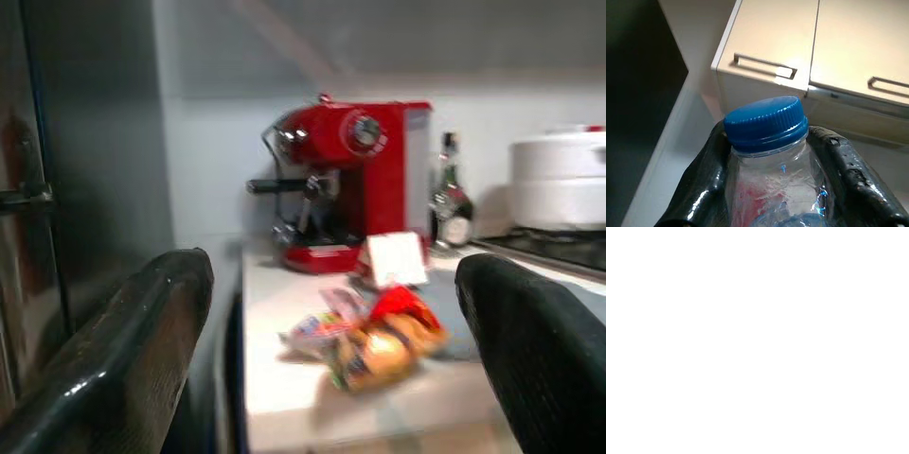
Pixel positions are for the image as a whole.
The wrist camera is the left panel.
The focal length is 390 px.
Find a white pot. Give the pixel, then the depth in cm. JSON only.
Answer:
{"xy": [558, 179], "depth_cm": 67.2}

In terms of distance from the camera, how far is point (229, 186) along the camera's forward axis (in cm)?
80.0

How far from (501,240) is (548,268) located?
16.5 cm

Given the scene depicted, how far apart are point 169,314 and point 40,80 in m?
0.28

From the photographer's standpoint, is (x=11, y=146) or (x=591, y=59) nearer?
(x=11, y=146)

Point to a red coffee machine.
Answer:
(352, 179)

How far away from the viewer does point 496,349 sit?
82 mm

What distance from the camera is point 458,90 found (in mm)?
852

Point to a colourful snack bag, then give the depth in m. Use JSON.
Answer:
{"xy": [379, 344], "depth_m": 0.264}

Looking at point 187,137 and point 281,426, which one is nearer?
point 281,426

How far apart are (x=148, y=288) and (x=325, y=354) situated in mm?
247

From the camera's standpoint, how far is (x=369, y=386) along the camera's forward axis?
0.25 m

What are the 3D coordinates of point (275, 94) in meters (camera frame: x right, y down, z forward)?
(-0.062, -0.283, 0.810)

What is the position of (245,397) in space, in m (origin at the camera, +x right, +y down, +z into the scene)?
(-0.044, 0.128, 0.286)

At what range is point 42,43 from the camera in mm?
267

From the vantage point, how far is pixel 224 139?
0.80 meters

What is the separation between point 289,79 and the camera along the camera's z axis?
812mm

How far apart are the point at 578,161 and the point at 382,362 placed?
0.62m

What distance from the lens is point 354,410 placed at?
0.27 meters

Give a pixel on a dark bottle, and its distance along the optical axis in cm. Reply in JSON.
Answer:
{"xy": [448, 194], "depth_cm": 75.7}

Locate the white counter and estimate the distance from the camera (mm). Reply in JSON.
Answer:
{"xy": [275, 387], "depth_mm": 294}

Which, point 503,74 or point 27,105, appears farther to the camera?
point 503,74
